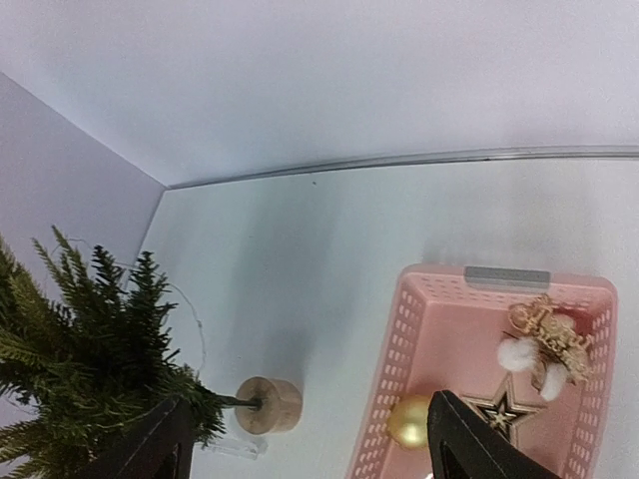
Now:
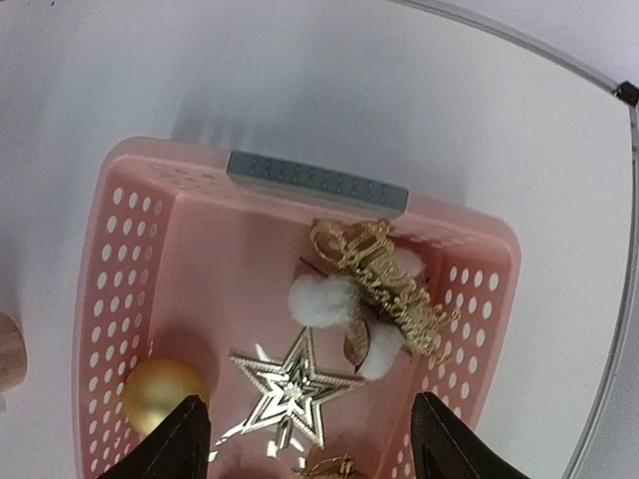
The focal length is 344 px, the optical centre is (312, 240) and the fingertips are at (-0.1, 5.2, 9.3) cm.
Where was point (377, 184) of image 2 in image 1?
[538, 272]
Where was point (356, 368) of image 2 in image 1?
[539, 392]
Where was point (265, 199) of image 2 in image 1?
[481, 294]
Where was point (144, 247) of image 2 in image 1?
[412, 328]
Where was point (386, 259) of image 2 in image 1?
[550, 318]
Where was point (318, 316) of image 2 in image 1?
[515, 362]
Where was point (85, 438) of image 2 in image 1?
[361, 450]
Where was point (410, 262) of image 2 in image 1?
[567, 321]
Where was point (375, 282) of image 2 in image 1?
[546, 336]
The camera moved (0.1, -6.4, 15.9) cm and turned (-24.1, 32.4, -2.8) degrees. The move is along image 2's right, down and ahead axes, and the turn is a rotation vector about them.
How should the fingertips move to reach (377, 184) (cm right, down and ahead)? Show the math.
In image 1: (538, 272)
Lens distortion: too large to triangulate
Depth by eye ≈ 14.5 cm
Right of the camera = (x - centre x) * depth / focal length = (377 - 312) * 14.5 / 344 = 2.7 cm
Down from the camera = (y - centre y) * depth / focal length = (184 - 240) * 14.5 / 344 = -2.4 cm
Offset = (right, down, depth) - fingertips = (2.7, -2.4, 14.5) - (-0.1, 5.2, 9.3) = (2.8, -7.6, 5.2) cm
If I closed now, would that point be between the fingertips? no
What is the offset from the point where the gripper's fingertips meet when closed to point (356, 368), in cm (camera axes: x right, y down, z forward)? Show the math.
In image 1: (539, 392)
Lens distortion: too large to triangulate
Depth by eye ≈ 20.0 cm
Right of the camera ≈ 2.7 cm
Down from the camera ≈ 7.9 cm
Offset = (right, down, depth) - fingertips = (2.7, 7.9, 20.0) - (-0.1, 5.2, 9.3) = (2.8, 2.7, 10.7) cm
If I closed now, would that point be between the fingertips? no
